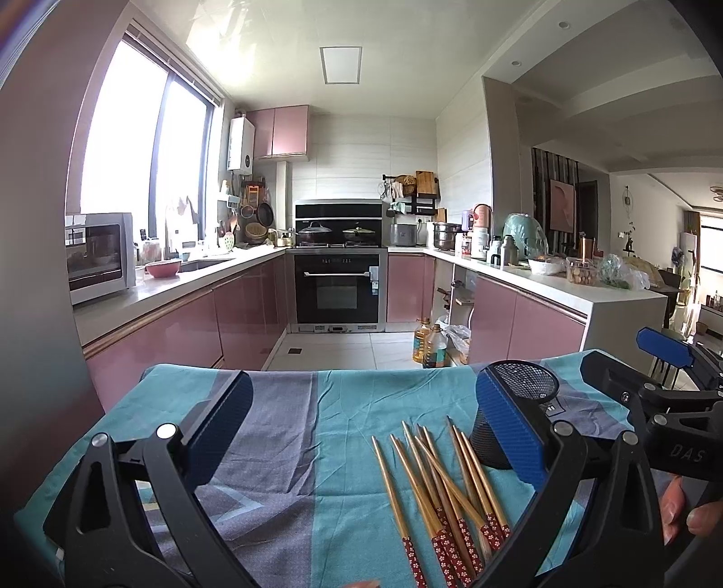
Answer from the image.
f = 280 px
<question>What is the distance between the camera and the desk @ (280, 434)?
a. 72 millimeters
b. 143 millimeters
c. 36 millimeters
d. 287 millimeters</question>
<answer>d</answer>
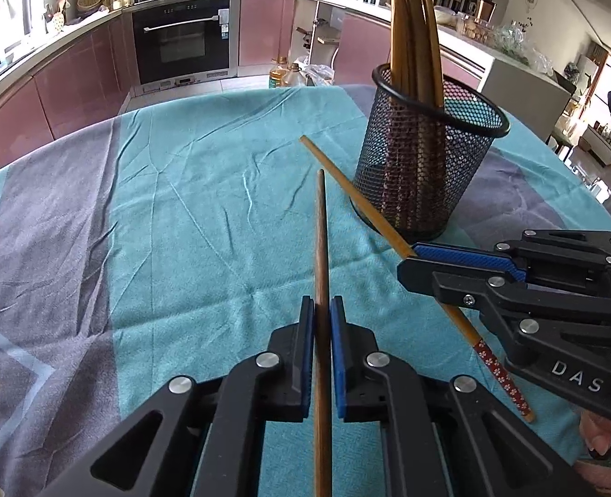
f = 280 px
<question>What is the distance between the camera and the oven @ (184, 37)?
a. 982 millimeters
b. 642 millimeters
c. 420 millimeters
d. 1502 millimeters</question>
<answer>d</answer>
